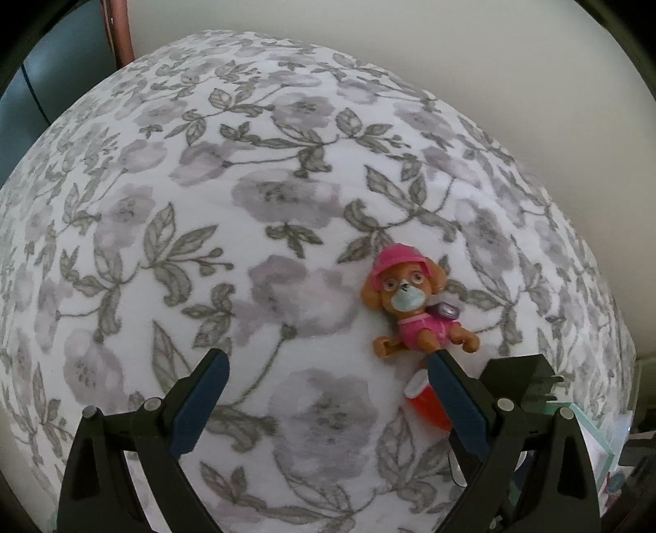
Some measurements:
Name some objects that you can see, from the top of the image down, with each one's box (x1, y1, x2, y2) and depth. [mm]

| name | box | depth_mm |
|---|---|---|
| pink dog toy figurine | [361, 243, 480, 358] | 127 |
| red and white object | [404, 369, 452, 432] | 121 |

